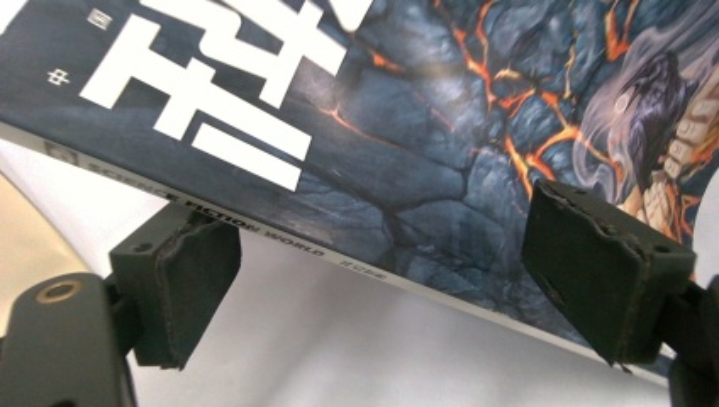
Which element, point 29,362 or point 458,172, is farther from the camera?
point 458,172

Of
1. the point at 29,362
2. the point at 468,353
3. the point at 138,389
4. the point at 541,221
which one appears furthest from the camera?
the point at 468,353

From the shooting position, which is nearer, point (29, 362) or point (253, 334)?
point (29, 362)

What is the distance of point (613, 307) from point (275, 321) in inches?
4.50

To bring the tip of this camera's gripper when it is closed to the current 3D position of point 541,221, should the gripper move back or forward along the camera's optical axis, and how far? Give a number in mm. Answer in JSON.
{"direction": "back", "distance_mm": 26}

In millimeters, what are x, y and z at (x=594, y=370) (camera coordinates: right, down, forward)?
(102, 72, 156)

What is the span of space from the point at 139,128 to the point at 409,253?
0.063 meters

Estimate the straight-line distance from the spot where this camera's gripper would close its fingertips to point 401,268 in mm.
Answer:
25

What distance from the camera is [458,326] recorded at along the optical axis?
15.6cm

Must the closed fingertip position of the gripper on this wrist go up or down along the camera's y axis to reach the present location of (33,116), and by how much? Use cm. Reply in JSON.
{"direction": "up", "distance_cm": 2.1}

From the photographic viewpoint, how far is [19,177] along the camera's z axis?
0.509 ft

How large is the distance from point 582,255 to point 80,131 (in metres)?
0.095

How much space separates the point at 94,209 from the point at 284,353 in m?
0.101

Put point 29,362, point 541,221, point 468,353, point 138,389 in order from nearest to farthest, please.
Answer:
point 29,362 < point 541,221 < point 138,389 < point 468,353

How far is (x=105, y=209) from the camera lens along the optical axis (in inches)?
6.09

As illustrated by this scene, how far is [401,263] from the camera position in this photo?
0.089m

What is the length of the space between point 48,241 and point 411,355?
151 mm

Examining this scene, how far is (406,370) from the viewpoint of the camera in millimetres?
143

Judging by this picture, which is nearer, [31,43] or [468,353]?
[31,43]

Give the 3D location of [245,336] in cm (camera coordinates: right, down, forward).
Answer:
(-4.3, 5.1, 13.9)

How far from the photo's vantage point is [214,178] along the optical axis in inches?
2.75

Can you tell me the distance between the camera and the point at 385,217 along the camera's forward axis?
8.8 centimetres

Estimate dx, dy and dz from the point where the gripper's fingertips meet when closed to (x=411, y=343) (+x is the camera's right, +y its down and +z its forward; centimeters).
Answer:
(1.1, 5.1, 3.7)

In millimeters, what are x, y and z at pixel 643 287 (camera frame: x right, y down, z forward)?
(47, 14, 60)

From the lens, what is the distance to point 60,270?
0.139m

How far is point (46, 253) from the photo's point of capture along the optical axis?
5.57 inches
